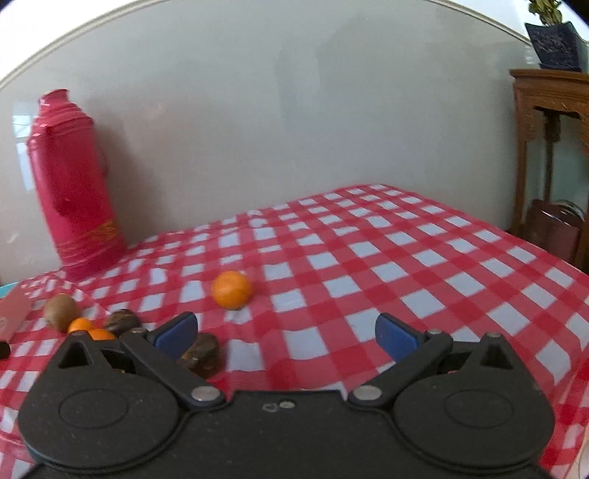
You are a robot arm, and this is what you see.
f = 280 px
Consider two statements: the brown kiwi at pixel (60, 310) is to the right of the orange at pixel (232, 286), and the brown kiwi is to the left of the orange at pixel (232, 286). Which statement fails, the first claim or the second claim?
the first claim

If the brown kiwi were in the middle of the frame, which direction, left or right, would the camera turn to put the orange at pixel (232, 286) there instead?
right

